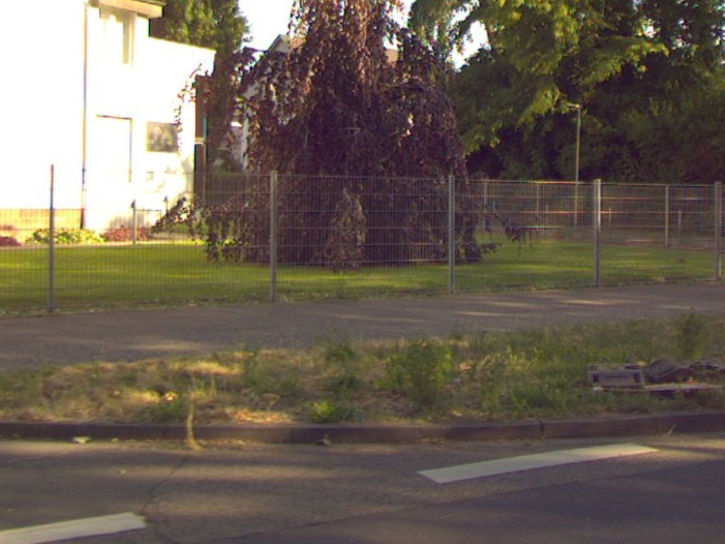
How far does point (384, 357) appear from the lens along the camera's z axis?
7286 millimetres

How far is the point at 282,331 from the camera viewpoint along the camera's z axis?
9444 mm

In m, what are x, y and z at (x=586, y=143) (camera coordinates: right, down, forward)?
(8.56, -4.70, 37.98)

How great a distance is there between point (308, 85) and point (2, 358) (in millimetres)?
12218

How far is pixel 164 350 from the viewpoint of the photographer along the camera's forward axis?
8294mm

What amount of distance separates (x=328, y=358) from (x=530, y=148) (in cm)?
3286

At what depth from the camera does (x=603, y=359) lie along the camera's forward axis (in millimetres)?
7214

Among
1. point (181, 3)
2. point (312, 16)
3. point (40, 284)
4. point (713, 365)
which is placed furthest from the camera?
point (181, 3)

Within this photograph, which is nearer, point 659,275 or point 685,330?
point 685,330

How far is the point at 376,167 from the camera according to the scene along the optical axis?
19.0 m

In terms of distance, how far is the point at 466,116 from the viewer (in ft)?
134

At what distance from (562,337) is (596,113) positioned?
104 feet

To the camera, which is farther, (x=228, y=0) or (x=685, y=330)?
(x=228, y=0)

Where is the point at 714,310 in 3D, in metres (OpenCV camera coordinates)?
(3.58, 0.38, 10.20)

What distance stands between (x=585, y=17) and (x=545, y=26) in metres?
1.51

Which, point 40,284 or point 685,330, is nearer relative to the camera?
point 685,330

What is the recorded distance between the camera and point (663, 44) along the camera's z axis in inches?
1505

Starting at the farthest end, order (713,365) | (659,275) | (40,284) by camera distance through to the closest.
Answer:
1. (659,275)
2. (40,284)
3. (713,365)

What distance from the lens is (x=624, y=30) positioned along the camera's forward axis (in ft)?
121

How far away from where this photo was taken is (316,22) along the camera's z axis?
19.1 m

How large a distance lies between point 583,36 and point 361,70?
21413mm

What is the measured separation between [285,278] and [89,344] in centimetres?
539

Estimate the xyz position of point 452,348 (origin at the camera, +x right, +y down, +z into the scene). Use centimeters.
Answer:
(74, 59, 837)
